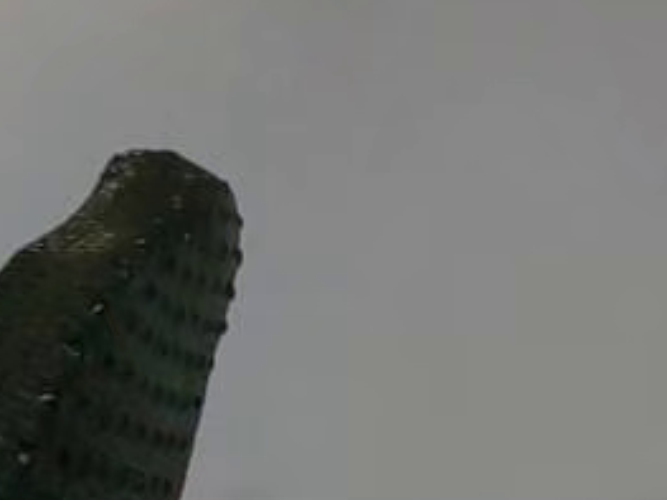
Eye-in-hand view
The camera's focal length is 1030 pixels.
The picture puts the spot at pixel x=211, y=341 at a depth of 10.1 cm.
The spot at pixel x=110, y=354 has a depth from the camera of 7.7 cm.
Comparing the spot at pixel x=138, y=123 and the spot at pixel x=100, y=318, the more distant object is the spot at pixel x=138, y=123.
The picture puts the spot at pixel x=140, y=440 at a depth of 8.3 cm.
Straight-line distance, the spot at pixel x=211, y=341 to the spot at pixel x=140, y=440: 1.9 cm.
